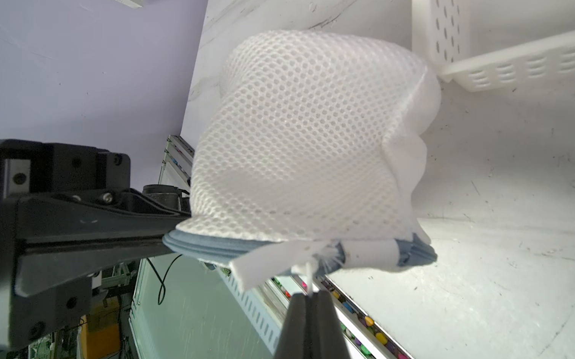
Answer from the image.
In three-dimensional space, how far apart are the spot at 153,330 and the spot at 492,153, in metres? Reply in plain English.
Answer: Measured in 3D, the distance from the spot at 153,330 to the spot at 492,153 is 0.831 metres.
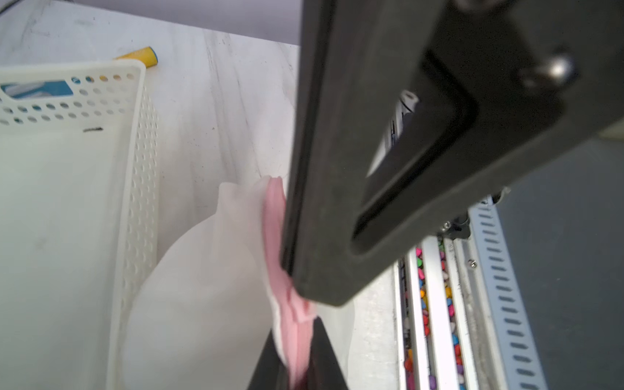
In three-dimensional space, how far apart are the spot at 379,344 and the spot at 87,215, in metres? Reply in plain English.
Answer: Measured in 3D, the distance from the spot at 379,344 to the spot at 87,215 is 0.349 metres.
